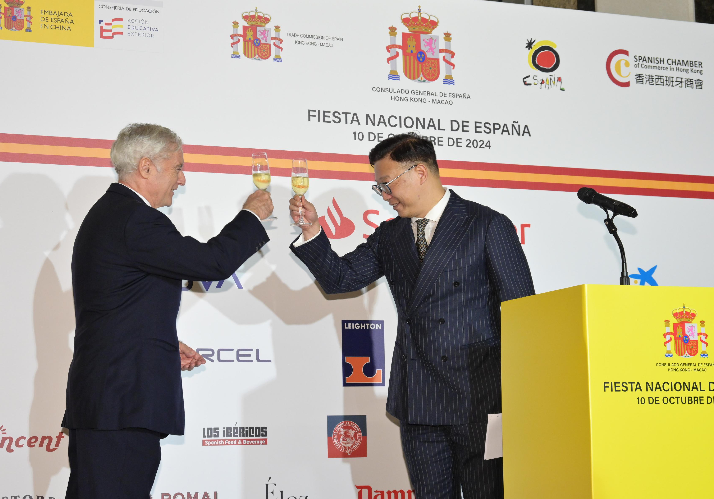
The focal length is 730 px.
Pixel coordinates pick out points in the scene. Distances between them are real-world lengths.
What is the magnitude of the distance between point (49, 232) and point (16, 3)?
96 cm

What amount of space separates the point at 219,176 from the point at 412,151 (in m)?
0.92

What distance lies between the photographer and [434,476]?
253 centimetres

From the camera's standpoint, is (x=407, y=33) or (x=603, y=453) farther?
(x=407, y=33)

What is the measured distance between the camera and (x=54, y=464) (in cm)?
291

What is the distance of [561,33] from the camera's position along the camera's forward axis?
3655 millimetres

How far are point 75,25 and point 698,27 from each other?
3.11 metres

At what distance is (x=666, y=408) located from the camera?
1371 mm

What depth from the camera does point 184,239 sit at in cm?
238

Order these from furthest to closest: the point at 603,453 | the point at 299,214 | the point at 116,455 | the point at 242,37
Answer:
the point at 242,37 > the point at 299,214 > the point at 116,455 > the point at 603,453

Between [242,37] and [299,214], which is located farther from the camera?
[242,37]

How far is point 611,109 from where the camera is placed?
369 cm

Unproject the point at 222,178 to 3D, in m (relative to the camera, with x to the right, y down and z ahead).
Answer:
(-0.59, -0.31, 3.19)

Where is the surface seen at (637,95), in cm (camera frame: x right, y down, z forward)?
(145, -80, 372)

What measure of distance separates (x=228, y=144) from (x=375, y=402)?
52.0 inches

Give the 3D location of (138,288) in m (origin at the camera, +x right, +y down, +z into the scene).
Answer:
(-0.70, 0.12, 2.32)

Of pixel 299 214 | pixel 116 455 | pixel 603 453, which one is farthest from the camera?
pixel 299 214

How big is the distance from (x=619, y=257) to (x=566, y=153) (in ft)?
1.93

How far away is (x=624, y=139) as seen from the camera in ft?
12.1

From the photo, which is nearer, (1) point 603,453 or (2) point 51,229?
(1) point 603,453

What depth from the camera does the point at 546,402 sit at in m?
1.48

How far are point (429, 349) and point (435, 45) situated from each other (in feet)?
5.42

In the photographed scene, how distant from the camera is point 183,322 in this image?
122 inches
